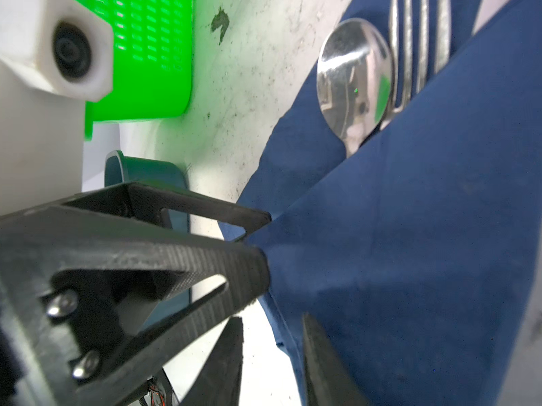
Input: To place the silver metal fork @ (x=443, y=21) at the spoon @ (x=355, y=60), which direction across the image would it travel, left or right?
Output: left
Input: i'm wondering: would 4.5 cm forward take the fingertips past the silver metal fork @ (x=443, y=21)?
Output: Yep.
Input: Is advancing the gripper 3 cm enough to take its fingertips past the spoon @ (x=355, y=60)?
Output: Nope.
